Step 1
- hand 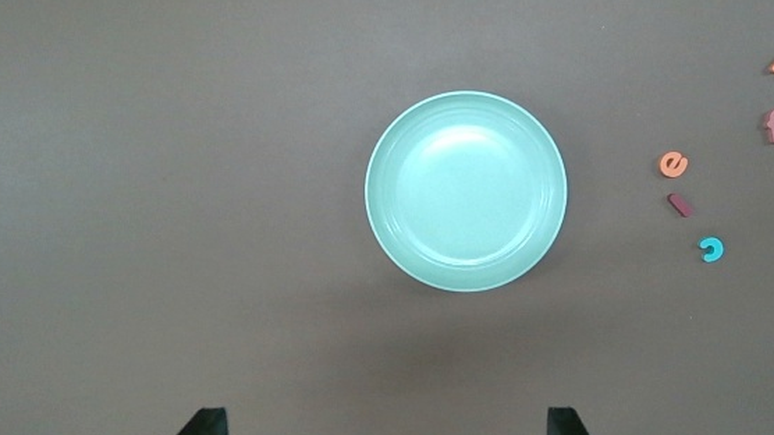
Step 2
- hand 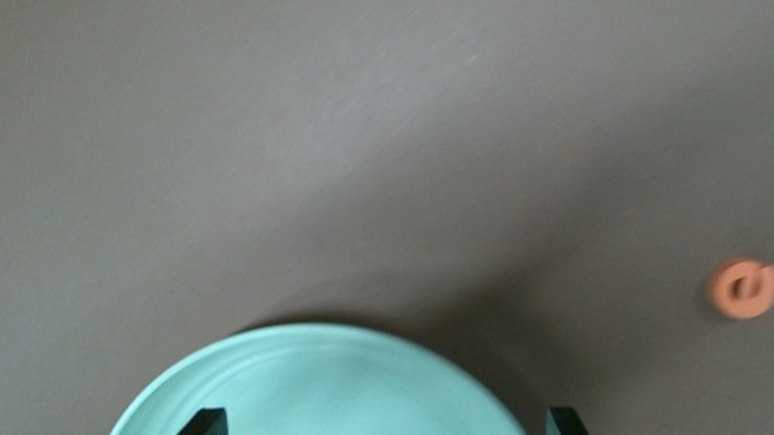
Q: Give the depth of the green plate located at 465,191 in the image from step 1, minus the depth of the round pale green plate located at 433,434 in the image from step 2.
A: 31.3 cm
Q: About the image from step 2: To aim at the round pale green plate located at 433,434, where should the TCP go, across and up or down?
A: right by 1.5 cm, then down by 3.9 cm
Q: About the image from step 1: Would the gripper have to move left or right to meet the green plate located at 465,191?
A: right
